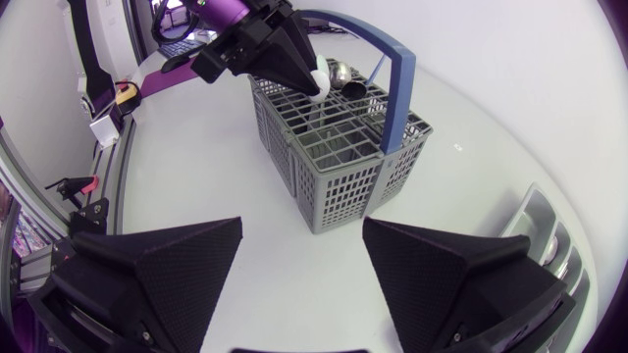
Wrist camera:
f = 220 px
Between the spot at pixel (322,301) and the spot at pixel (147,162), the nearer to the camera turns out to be the spot at pixel (322,301).
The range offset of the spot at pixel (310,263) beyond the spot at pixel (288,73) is 6.2cm.
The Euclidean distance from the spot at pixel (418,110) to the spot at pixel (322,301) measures 44.5cm.
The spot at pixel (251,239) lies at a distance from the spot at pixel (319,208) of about 10.5cm.
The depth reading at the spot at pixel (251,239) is 25.8cm.
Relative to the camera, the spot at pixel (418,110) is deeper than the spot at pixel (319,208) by 24.8cm.
